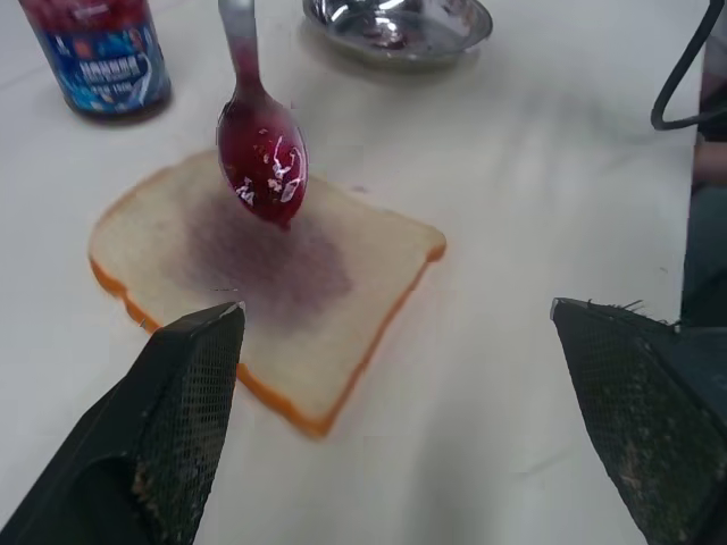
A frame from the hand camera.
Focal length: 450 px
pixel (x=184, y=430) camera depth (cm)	6.9
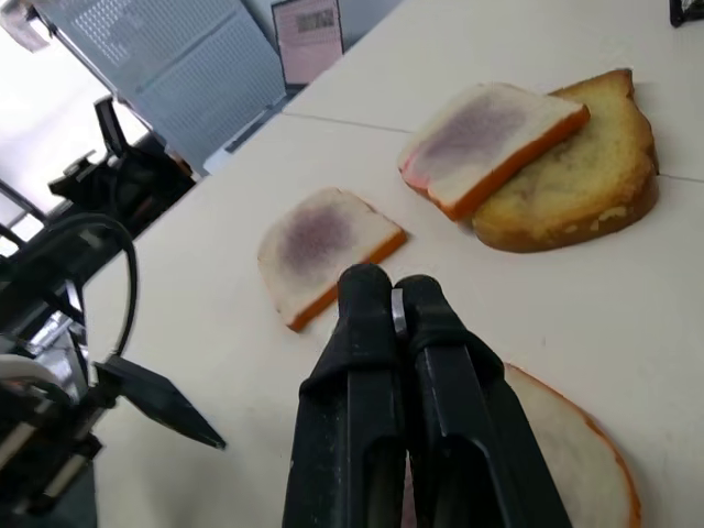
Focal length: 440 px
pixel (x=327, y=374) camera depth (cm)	6.6
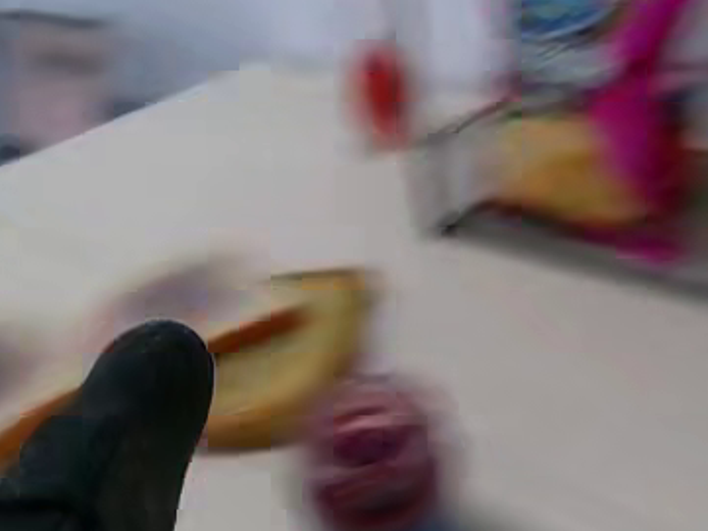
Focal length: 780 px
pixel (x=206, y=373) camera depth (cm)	10.5
